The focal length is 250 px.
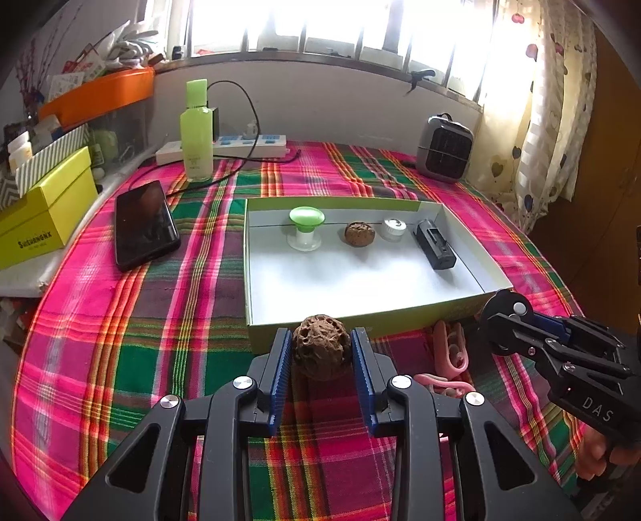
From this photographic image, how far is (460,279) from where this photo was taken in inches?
9.24

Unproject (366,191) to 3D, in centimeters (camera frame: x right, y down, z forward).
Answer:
(6.7, -11.7, 33.9)

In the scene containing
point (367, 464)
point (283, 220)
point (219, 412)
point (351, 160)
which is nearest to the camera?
point (219, 412)

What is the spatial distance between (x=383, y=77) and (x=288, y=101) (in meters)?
0.255

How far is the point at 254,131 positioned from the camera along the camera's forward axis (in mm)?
405

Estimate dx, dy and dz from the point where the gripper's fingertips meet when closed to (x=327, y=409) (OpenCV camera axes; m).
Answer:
(0.005, 0.050, 0.006)

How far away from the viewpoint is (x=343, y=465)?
0.111 m

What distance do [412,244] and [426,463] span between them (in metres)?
0.247

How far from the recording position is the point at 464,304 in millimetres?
174

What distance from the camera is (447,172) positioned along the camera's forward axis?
430mm

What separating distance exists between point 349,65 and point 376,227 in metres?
0.484

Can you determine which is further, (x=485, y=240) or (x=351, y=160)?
(x=351, y=160)

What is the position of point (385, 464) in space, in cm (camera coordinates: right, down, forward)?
(3.9, 11.6, 11.2)

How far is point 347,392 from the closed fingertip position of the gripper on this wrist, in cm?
4.9

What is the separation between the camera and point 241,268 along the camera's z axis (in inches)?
8.19

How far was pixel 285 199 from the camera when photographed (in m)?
0.235

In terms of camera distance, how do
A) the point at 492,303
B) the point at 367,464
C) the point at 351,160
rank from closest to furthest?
the point at 367,464
the point at 492,303
the point at 351,160

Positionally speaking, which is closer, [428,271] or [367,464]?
[367,464]

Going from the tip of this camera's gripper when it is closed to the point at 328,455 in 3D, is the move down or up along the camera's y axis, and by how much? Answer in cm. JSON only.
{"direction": "down", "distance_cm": 7.2}

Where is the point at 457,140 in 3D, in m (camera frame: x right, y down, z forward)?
(0.271, -0.261, 0.382)

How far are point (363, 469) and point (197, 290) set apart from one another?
177mm

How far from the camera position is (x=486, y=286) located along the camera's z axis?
222 millimetres

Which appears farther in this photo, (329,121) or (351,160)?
(329,121)

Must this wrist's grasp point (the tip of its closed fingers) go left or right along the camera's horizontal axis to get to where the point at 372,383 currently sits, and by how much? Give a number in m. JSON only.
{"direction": "right", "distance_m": 0.018}

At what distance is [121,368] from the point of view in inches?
4.91

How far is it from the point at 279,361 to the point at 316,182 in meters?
0.292

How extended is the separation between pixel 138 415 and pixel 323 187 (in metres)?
0.333
